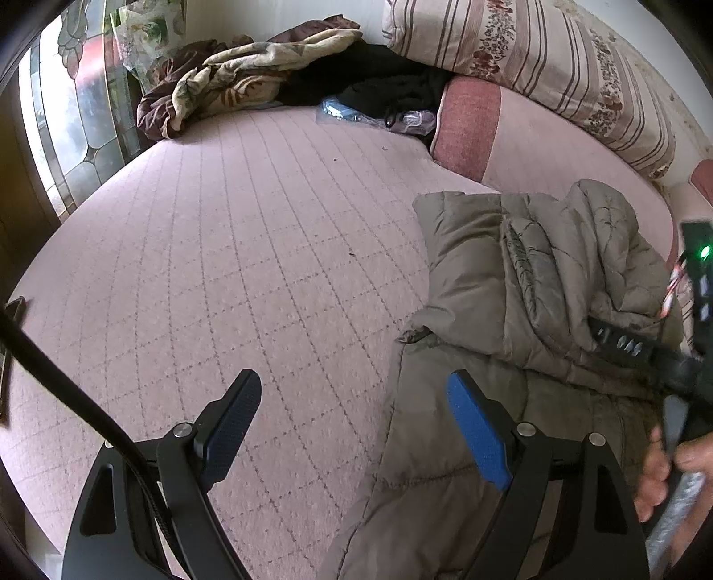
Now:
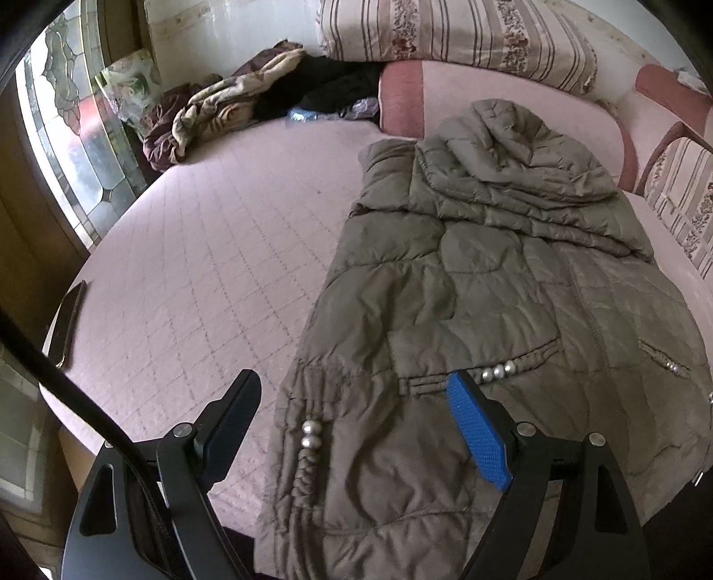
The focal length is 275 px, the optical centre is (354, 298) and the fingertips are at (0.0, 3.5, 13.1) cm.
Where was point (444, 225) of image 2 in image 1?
[526, 378]
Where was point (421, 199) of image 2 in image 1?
[516, 345]
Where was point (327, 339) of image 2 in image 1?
out of view
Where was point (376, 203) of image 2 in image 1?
[459, 340]
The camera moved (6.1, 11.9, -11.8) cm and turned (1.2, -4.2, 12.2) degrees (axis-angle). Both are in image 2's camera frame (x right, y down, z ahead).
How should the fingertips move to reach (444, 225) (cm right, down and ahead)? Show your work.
In image 1: (526, 378)
Lens distortion: too large to triangulate
Estimated depth ≈ 28.5 cm
Right of the camera ≈ 10.0 cm
Down from the camera ≈ -8.1 cm
Offset = (right, down, depth) - fingertips = (10.0, -8.1, 28.5) - (0.0, 3.5, 13.1) = (10.0, -11.6, 15.4) cm
Between the fingers? no
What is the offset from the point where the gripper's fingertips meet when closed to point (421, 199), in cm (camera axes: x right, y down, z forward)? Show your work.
In image 1: (516, 345)
Lens distortion: too large to triangulate
Estimated depth ≈ 27.9 cm
Right of the camera ≈ 7.2 cm
Down from the camera ≈ -10.7 cm
Offset = (right, down, depth) - fingertips = (7.2, -10.7, 27.9) - (0.0, 3.5, 13.1) = (7.2, -14.2, 14.8) cm
Between the fingers? no
